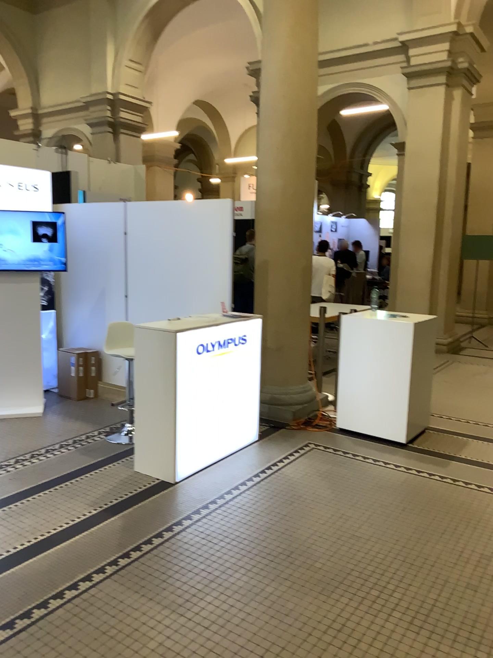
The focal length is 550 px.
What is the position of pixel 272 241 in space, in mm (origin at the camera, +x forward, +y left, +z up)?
(4844, -218, 755)

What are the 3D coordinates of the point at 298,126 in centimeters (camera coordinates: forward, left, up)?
(476, -44, 175)

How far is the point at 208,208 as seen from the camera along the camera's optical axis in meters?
4.64

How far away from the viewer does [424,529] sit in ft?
9.96

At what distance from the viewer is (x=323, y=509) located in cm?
326

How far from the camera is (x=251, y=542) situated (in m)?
2.88

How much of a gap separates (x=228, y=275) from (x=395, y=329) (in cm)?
146

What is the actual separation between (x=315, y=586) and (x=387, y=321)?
7.68ft

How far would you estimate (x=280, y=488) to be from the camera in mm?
3535

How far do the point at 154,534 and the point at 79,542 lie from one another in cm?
38

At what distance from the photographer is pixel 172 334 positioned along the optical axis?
11.5ft

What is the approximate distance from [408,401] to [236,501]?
68.0 inches

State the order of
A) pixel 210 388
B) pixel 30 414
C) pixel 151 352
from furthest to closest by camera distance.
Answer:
pixel 30 414, pixel 210 388, pixel 151 352

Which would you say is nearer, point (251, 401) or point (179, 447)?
point (179, 447)

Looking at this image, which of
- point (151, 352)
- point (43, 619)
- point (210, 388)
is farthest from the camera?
point (210, 388)

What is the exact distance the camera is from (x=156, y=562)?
2670mm

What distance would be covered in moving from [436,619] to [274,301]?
306cm

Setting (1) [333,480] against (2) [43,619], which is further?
(1) [333,480]

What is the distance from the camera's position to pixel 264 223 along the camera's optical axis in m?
4.84

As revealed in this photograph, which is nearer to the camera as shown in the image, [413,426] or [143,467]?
[143,467]

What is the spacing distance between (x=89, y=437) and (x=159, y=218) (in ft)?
6.57

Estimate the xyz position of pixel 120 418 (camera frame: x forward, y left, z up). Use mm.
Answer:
(4805, 1113, -806)

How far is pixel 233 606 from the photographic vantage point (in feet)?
7.75
